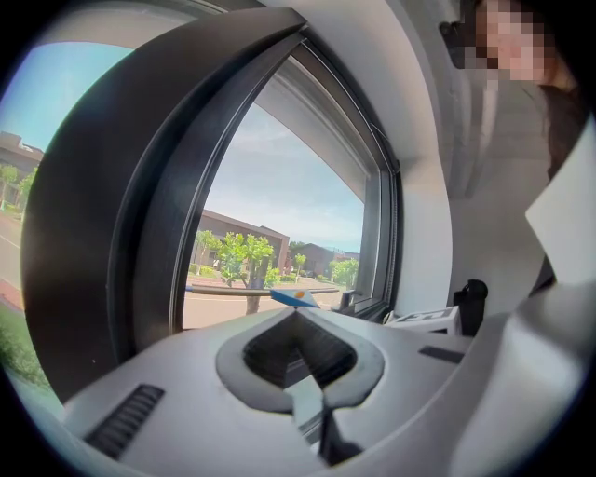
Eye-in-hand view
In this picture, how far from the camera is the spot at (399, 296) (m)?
0.583 meters.
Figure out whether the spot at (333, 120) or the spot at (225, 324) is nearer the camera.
The spot at (225, 324).
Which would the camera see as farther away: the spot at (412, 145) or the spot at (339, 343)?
The spot at (412, 145).
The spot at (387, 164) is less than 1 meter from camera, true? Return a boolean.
True
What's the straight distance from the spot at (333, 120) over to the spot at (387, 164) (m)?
0.366 meters.
